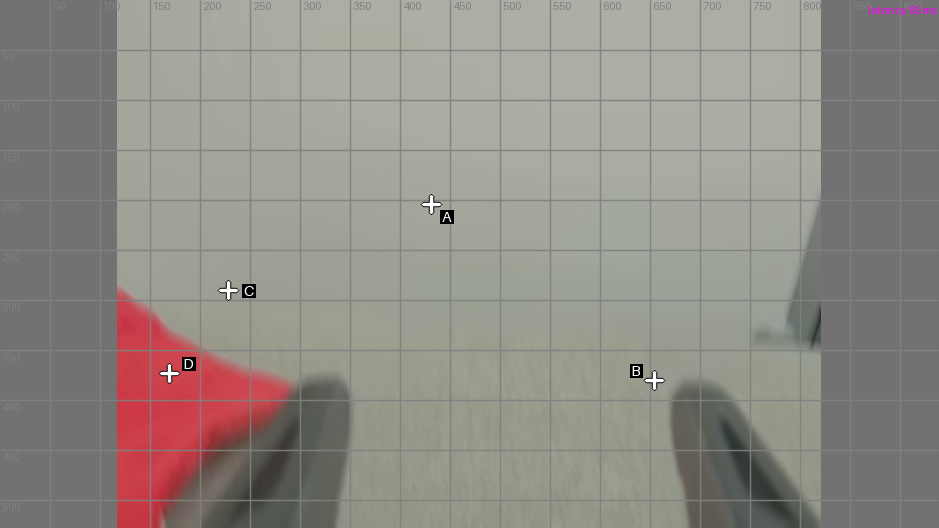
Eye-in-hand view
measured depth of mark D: 33.5 centimeters
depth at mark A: 73.6 centimeters
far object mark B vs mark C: mark C
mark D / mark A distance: 42.0 centimeters
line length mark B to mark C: 49.5 centimeters
